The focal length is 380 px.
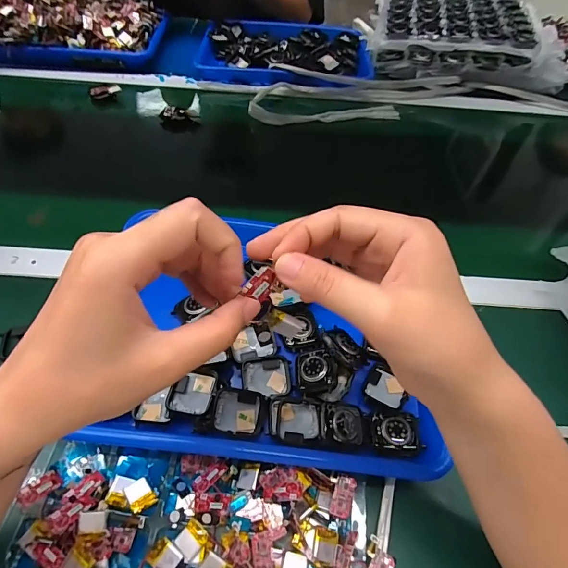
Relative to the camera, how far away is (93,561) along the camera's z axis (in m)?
0.262

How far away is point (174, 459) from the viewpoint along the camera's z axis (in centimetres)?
30.7

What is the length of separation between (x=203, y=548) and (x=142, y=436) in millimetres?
90

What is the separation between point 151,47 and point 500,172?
1434mm

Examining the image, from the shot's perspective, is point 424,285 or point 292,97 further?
point 292,97

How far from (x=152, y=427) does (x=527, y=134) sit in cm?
171.8

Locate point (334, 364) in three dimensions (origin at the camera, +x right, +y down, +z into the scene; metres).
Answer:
(0.044, 0.070, 0.333)

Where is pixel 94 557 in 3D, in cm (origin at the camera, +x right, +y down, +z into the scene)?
(-13.1, 19.0, 26.5)

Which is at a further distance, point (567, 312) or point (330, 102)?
point (330, 102)

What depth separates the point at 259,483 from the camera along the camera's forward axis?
292 millimetres

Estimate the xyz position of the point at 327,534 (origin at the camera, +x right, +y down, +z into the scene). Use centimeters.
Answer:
(3.1, 18.1, 27.7)

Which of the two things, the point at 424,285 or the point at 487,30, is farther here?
the point at 487,30

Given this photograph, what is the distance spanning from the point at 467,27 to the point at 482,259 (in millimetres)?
472

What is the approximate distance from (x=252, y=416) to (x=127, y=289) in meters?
0.206

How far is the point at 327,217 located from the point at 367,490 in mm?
239

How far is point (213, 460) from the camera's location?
1.011 feet

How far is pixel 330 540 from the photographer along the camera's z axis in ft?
0.899

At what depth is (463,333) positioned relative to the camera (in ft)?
0.577

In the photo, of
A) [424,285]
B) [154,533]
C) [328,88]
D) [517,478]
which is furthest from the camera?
[328,88]

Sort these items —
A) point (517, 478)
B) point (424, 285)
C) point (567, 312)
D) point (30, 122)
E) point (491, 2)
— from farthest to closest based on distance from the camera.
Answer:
point (30, 122), point (491, 2), point (567, 312), point (517, 478), point (424, 285)

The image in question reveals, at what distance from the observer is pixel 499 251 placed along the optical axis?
1.863ft

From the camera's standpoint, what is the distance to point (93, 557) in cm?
26.4

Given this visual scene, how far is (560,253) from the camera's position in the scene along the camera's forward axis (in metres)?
0.427
